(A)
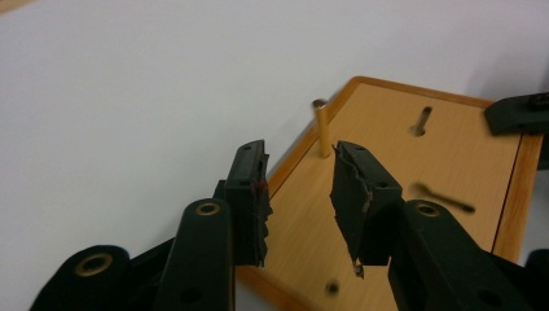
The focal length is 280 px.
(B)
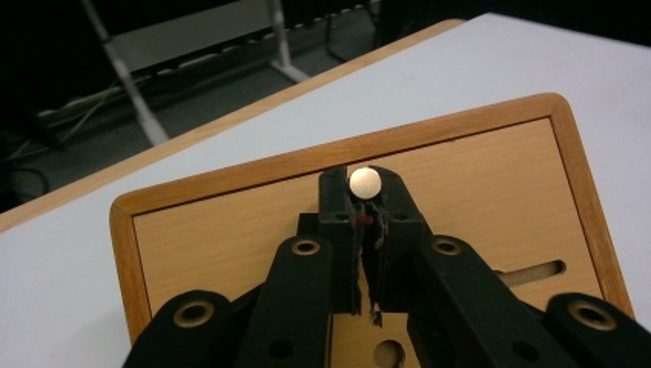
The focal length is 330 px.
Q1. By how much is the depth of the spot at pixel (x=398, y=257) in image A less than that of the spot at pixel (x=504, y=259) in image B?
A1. 3.0 centimeters

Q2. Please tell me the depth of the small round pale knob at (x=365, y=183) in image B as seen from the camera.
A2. 8.5 centimeters

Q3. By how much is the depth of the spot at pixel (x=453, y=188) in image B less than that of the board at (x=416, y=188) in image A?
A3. 5.9 centimeters

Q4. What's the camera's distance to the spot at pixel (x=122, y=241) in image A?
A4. 16.2 centimeters

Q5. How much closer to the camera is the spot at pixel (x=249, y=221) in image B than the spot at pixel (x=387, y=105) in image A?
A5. 10.5 centimeters

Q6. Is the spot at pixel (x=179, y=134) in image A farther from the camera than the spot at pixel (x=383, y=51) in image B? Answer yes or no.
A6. No

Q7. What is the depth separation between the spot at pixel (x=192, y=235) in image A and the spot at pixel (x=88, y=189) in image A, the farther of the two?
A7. 11.4 centimeters

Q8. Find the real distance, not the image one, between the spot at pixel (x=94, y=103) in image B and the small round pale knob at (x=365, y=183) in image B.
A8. 177.9 centimeters

